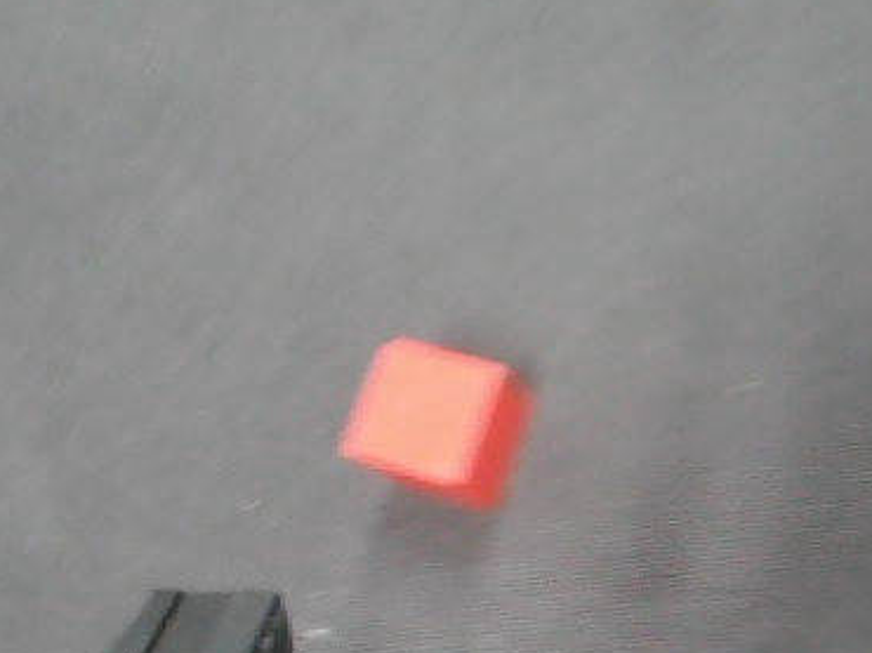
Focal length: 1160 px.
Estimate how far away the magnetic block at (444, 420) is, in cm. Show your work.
Real size: about 5.0 cm
Opposite edges: (361, 393), (520, 446)
Size in the image = sqrt((520 - 361)^2 + (446 - 393)^2) = 168 px
Distance from the camera = focal length * real size / size in the image = 1160 * 5.0 / 168 = 34.5 cm
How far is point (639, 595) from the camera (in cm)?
32.3
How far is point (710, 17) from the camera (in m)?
0.386
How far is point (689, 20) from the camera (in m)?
0.387
